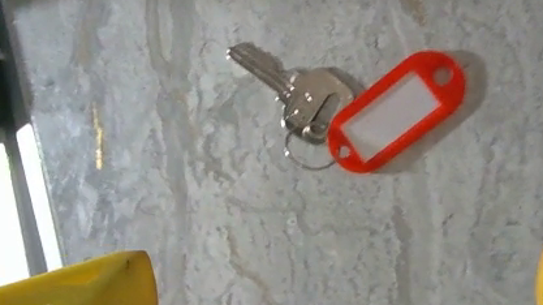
If you cut the photo vertically between the silver key located at <301, 91> and the red tag located at <396, 111>, would the red tag located at <396, 111> be on the right-hand piece?
Options: yes | no

yes

Suppose the red tag located at <396, 111> is dragged straight away from the silver key located at <301, 91>. Which way does it move in the camera's view, left or right?
Options: right | left

right

